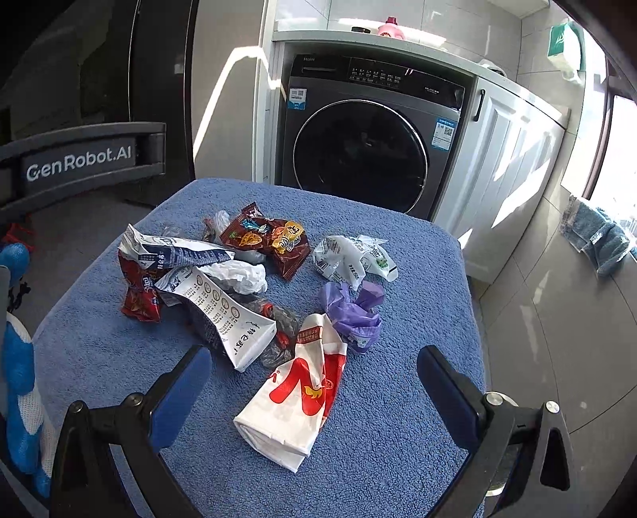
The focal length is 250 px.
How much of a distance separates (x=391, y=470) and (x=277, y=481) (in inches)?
3.73

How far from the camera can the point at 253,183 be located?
0.500 metres

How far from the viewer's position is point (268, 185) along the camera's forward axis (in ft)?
1.632

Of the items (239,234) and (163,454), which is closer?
(163,454)

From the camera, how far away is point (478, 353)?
246 mm

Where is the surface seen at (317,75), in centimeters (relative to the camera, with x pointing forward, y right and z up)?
(61.4, 0.9, 67.5)

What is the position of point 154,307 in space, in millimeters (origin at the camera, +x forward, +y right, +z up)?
(213, -165, -31)

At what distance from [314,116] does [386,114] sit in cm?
24.1

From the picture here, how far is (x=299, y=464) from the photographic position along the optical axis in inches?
6.07

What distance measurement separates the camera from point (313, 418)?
0.168m

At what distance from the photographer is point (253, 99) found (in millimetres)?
661

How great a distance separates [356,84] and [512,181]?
64.3cm

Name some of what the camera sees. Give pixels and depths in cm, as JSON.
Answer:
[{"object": "purple bag", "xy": [354, 311], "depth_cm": 21.9}, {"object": "crumpled white pack", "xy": [350, 259], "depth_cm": 28.7}, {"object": "red packet", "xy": [139, 295], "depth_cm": 22.2}, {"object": "white tissue", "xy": [247, 277], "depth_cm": 23.6}, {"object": "brown snack bag", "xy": [267, 239], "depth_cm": 30.2}, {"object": "blue towel", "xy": [398, 418], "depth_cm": 18.9}]

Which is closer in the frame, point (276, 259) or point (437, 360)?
point (437, 360)

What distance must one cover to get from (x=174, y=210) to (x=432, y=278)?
470 mm

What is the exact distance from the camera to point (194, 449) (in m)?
0.149

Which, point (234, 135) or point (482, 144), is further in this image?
point (234, 135)

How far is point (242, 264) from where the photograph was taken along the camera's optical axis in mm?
257
